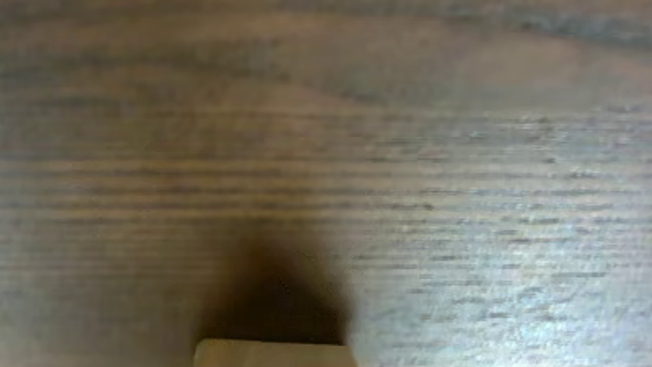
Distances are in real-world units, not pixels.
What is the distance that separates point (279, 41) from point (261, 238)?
0.107ft

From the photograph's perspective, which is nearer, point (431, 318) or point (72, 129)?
point (72, 129)

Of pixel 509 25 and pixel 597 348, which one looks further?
pixel 597 348

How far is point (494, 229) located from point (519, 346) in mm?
29

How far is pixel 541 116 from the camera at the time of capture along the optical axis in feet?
0.29

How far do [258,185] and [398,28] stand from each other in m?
0.03

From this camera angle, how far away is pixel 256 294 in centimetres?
9.4

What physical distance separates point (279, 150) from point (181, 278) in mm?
29

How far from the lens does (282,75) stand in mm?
80

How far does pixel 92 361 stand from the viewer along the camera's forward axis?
0.10 m

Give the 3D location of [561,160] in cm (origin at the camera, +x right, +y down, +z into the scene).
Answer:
(3.9, -0.4, 9.4)

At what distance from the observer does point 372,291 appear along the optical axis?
9.8 cm

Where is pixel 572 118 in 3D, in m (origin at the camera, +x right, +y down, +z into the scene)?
(0.039, -0.010, 0.091)

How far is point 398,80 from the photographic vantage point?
3.28 inches

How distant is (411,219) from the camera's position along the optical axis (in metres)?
0.09

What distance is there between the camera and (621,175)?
0.10m

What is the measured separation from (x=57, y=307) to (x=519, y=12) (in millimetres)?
90

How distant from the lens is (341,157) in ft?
0.28

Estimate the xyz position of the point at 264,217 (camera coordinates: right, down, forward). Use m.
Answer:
(-0.010, 0.006, 0.089)

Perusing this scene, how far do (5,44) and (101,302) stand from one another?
4.6cm

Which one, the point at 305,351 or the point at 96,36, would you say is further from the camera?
the point at 305,351
